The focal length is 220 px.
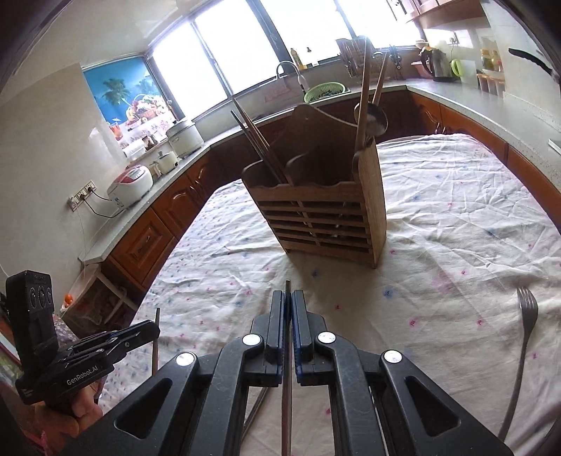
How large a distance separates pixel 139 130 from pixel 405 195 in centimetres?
220.9

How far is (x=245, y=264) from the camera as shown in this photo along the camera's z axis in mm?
339

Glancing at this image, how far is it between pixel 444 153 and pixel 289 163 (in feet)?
1.236

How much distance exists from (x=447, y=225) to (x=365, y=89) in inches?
7.99

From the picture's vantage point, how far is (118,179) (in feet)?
3.318

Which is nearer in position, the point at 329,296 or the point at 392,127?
the point at 329,296

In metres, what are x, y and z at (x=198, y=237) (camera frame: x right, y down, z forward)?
(-0.203, -0.007, 0.479)

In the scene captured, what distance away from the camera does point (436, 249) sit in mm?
215

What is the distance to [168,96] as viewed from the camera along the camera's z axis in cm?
177.1

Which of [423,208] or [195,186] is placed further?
[195,186]

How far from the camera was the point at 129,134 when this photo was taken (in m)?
1.403

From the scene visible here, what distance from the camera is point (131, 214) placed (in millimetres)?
946

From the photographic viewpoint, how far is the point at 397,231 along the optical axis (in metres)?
0.261

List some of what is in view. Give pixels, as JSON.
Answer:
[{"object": "thin metal chopstick", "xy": [288, 386]}]

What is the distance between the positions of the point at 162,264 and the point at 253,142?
102.8 centimetres

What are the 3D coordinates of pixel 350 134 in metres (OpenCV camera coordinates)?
(0.068, -0.111, 0.200)

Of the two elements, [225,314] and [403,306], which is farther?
[225,314]

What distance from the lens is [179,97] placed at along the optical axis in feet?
6.009
